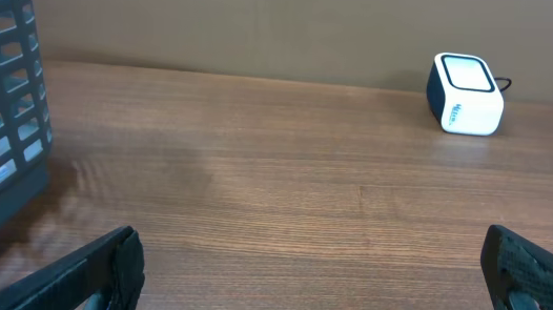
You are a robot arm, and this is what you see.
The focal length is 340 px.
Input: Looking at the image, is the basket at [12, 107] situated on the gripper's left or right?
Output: left
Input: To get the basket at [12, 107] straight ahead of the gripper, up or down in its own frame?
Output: down
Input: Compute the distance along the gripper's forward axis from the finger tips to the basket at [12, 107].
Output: 7.0 inches
